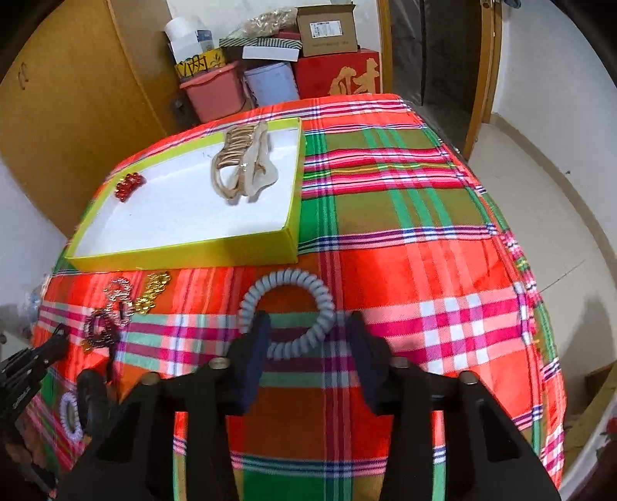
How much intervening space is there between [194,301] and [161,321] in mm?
33

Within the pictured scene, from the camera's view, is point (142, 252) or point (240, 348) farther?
point (142, 252)

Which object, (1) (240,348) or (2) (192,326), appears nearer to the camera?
(1) (240,348)

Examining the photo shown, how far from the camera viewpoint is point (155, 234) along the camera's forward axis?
19.5 cm

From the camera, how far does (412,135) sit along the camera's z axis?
0.717 ft

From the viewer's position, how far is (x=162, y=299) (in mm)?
154

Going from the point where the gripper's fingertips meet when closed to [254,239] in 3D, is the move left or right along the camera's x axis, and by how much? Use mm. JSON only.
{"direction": "left", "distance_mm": 31}

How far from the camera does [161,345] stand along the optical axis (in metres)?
0.13

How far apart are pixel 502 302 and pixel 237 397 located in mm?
153

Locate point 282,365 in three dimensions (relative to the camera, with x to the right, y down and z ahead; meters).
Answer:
(-0.013, 0.058, 0.120)

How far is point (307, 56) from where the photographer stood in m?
0.71

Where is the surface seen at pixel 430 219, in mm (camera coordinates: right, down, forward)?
(89, -29, 153)

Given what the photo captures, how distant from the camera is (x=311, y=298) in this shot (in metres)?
0.14

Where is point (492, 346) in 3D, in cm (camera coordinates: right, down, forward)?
(10.7, 5.1, 9.9)

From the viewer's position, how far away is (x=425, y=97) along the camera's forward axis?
1283 millimetres

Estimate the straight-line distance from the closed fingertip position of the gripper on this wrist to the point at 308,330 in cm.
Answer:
0.6

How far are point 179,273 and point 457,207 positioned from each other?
22.2 centimetres

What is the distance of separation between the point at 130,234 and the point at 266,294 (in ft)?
0.60

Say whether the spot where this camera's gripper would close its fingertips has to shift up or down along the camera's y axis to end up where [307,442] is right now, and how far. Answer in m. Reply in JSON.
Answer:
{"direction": "down", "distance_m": 0.057}

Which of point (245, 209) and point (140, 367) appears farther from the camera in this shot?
point (245, 209)

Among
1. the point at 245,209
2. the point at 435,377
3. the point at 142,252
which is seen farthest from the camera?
the point at 245,209

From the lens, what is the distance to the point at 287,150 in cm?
22.7

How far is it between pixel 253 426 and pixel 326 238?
12.6 centimetres

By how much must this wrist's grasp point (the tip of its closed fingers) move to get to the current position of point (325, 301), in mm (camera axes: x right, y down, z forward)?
(9, -13, 1)

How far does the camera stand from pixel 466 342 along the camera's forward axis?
0.344 feet

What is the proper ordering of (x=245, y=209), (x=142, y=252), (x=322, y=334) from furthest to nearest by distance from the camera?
1. (x=245, y=209)
2. (x=142, y=252)
3. (x=322, y=334)

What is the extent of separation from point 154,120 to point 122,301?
65.8 centimetres
